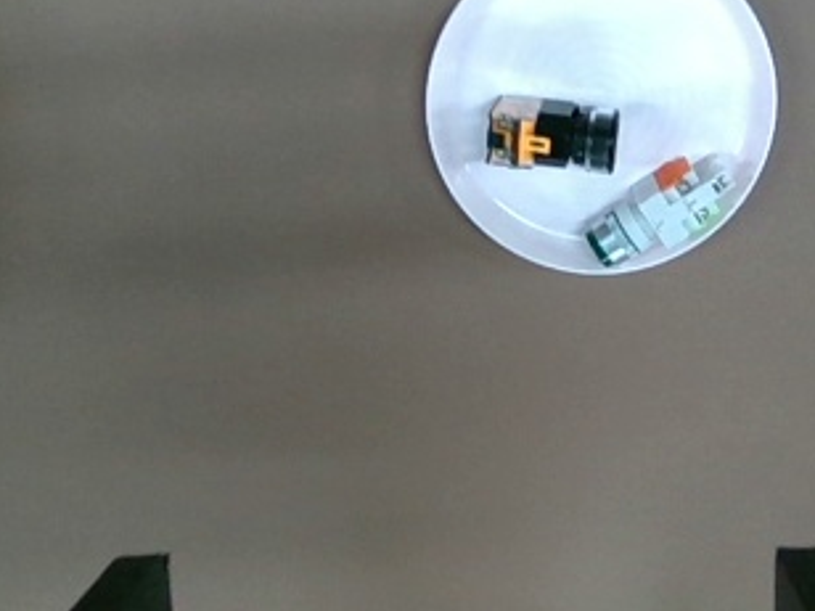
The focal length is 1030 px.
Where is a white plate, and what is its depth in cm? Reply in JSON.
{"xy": [615, 19], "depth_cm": 53.9}
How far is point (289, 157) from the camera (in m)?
0.56
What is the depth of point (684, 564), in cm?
63.6
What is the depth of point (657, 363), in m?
0.60
